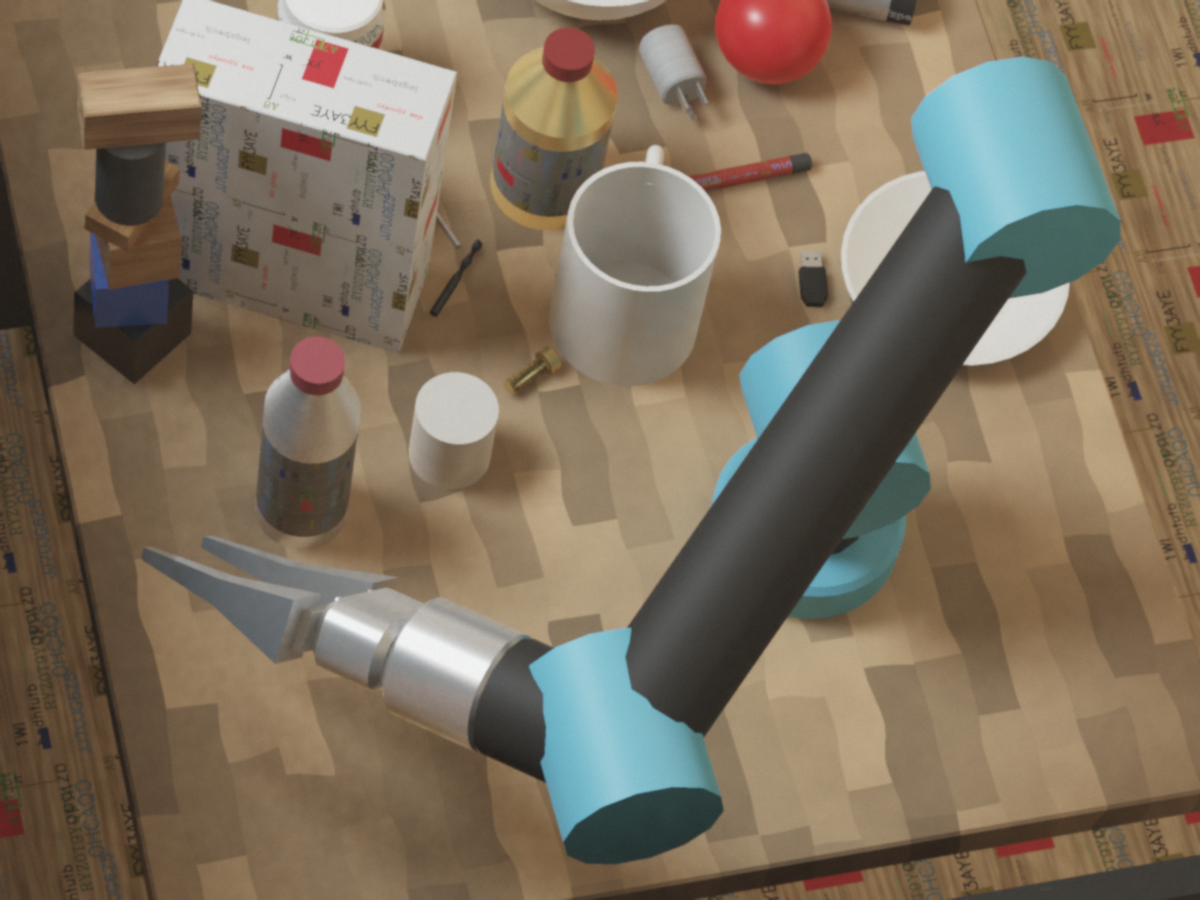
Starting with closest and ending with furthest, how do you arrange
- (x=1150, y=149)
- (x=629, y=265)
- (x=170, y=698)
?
(x=170, y=698), (x=629, y=265), (x=1150, y=149)

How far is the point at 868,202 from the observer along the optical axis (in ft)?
8.942

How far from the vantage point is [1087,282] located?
362.0 cm

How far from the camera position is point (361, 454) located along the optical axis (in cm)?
262.1

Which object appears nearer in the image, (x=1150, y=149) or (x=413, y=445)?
(x=413, y=445)

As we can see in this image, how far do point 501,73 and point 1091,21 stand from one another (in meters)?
1.099

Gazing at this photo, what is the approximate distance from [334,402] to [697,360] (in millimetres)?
293

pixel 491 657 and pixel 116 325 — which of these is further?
pixel 116 325

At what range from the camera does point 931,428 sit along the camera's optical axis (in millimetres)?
2674

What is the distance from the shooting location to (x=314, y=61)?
2.507 metres

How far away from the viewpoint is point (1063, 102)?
91.17 inches

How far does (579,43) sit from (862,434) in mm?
416

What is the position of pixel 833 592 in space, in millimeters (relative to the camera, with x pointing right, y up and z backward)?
(134, -82, -2573)

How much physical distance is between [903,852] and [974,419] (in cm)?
28.7

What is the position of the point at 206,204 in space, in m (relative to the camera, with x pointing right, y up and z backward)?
(-0.227, 0.141, -2.579)

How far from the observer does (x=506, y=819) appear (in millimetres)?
2512

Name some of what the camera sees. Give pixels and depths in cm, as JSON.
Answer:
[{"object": "cylinder", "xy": [130, 182], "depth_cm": 247.1}, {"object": "bottle", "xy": [552, 129], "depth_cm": 262.8}]

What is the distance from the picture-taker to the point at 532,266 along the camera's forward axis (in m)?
2.701
